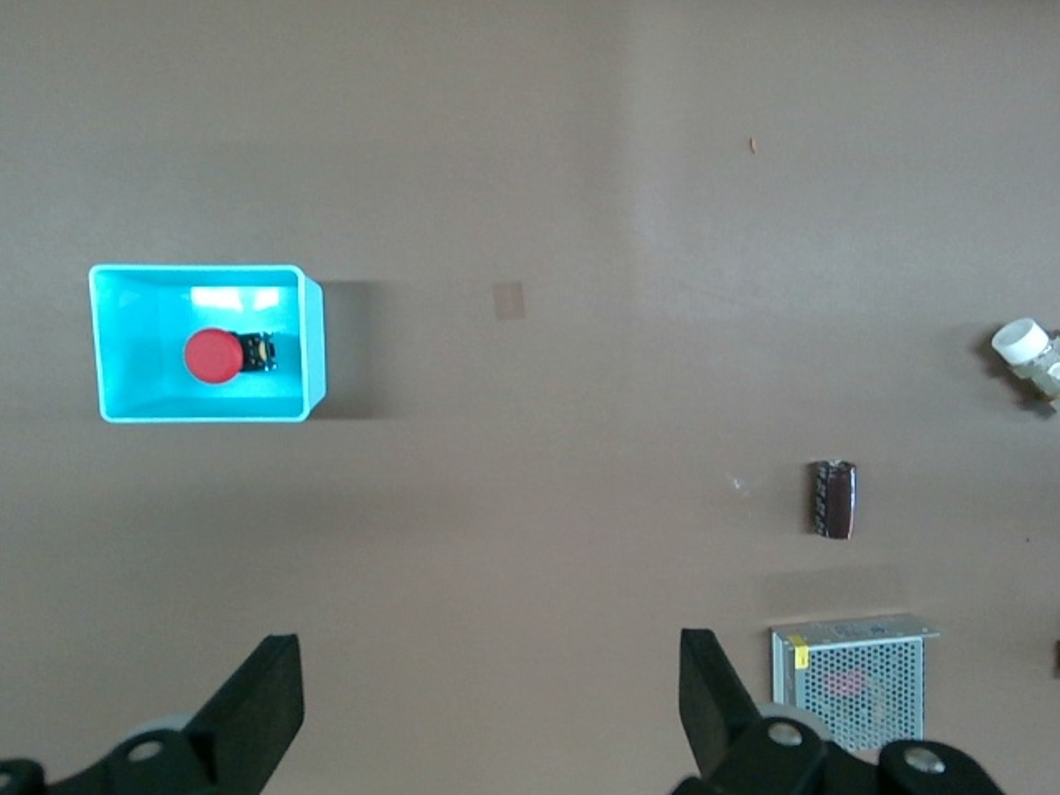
[request] For a person facing the camera, which one is on their left, the white-capped fitting or the red button near (211, 351)?
[reply] the white-capped fitting
[request] Sweeping the white-capped fitting closer to the red button near (211, 351): fingers go on which side of the white-capped fitting, right or left, in the camera view?
[reply] right
